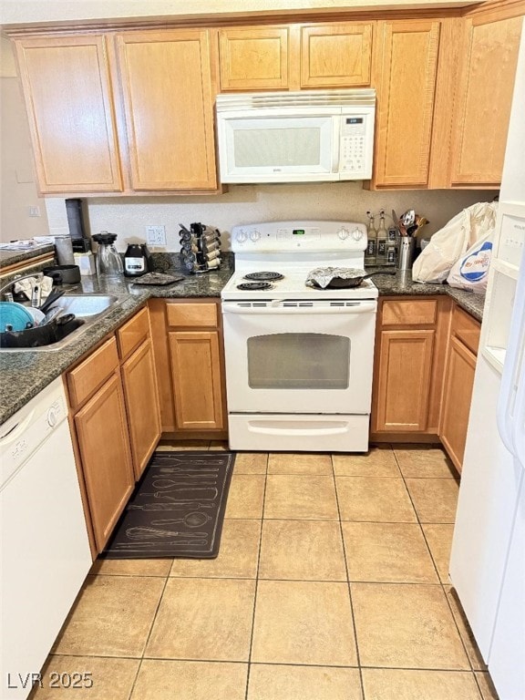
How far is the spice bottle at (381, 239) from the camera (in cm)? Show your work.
Edge pixels: (382, 209), (381, 262)
Real size: about 31.4 cm
Size in the image = sqrt((382 - 381)^2 + (262 - 209)^2) = 53 px
Focal length: about 470 px
Depth = focal length * real size / size in the image = 470 * 31.4 / 53 = 278.5 cm
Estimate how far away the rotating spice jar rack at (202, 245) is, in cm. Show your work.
Edge pixels: (199, 222), (199, 273)
Real size: about 29.6 cm
Size in the image = 273 - 222 = 51 px
Depth = focal length * real size / size in the image = 470 * 29.6 / 51 = 272.8 cm
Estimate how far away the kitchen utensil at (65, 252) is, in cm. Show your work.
Edge pixels: (62, 235), (66, 265)
Real size: about 17.4 cm
Size in the image = sqrt((66 - 62)^2 + (265 - 235)^2) = 30 px
Depth = focal length * real size / size in the image = 470 * 17.4 / 30 = 272.6 cm
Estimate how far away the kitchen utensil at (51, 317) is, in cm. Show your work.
Edge pixels: (40, 323), (63, 308)
Real size: about 11.0 cm
Size in the image = sqrt((63 - 40)^2 + (323 - 308)^2) = 27 px
Depth = focal length * real size / size in the image = 470 * 11.0 / 27 = 191.5 cm
